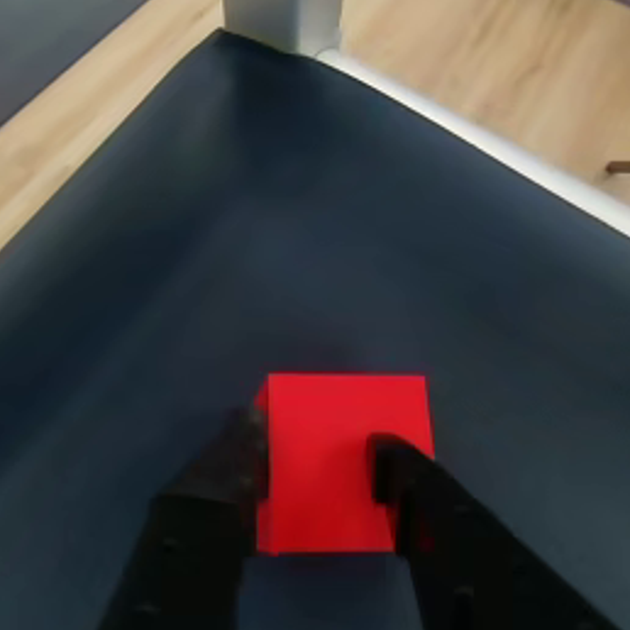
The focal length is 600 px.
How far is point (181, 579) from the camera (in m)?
0.081
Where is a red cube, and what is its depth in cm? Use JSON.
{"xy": [345, 455], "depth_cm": 11.4}
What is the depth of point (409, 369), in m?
0.138
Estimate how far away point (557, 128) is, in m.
1.047
